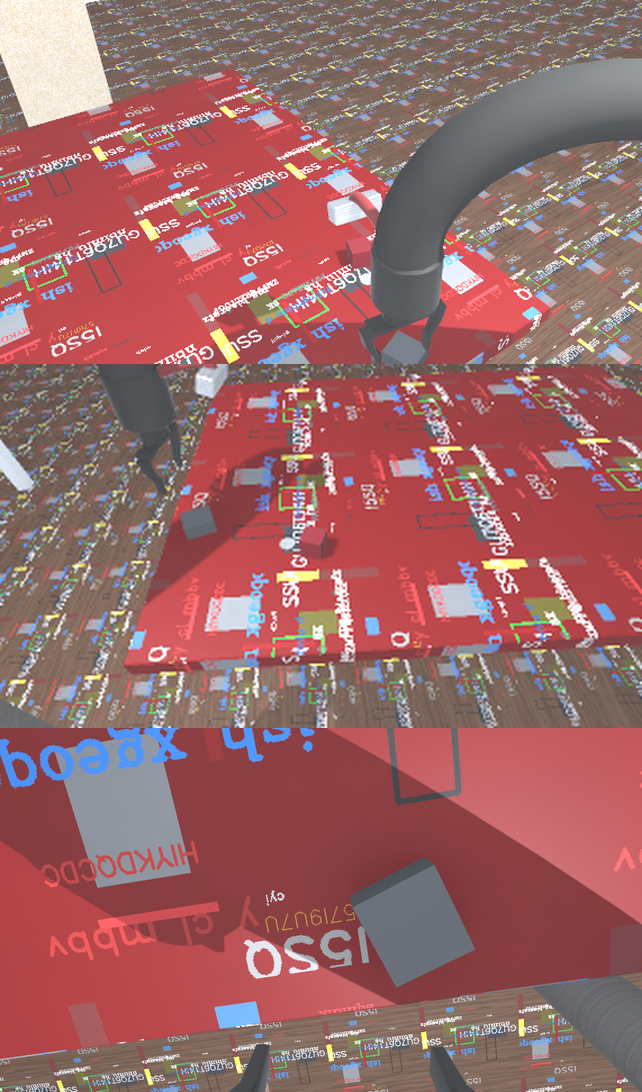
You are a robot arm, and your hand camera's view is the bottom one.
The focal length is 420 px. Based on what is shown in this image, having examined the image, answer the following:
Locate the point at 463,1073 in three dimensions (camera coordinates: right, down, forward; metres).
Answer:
(0.424, 0.485, 1.255)

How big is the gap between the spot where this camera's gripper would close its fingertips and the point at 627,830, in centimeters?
17.5

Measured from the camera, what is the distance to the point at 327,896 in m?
0.220

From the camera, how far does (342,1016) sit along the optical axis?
120.9cm

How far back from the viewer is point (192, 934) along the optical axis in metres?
0.227

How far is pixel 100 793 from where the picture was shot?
20.7cm

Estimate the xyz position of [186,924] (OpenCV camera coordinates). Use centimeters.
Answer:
(-7.2, 0.8, 22.5)

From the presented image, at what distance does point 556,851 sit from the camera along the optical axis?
21.1 cm

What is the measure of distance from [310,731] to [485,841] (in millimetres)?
101

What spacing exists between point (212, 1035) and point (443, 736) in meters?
1.188

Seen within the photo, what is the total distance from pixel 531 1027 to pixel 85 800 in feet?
4.244

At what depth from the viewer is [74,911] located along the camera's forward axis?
224 mm

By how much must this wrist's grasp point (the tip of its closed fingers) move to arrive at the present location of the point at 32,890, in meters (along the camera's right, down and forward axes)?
(-0.163, -0.068, 0.057)

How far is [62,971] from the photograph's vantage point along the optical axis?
234mm

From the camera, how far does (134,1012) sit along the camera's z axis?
0.788 ft

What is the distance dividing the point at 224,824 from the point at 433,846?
105 millimetres

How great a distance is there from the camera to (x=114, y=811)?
0.687 feet

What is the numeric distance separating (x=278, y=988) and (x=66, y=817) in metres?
0.138

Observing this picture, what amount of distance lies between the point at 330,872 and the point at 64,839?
13.6 cm

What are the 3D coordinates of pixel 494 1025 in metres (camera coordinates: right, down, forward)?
(0.495, 0.331, 1.209)

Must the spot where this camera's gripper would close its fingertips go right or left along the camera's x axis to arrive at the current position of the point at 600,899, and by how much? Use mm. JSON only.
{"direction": "right", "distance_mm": 133}
